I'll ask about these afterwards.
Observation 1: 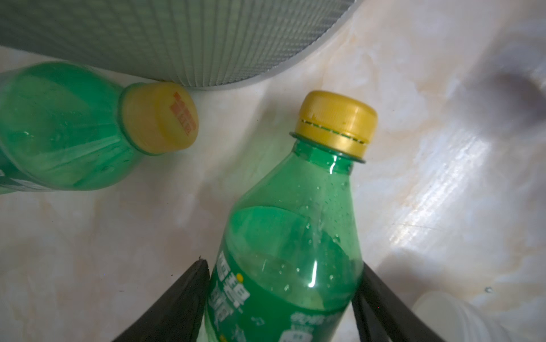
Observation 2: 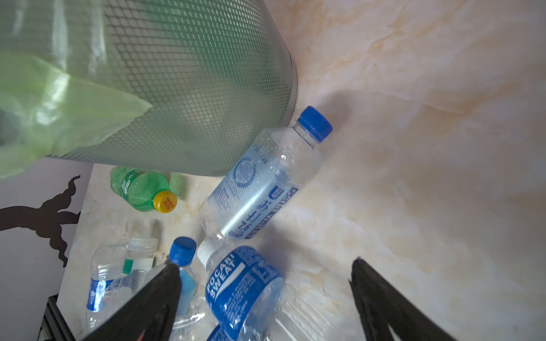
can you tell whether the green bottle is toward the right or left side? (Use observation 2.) left
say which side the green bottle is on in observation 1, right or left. left
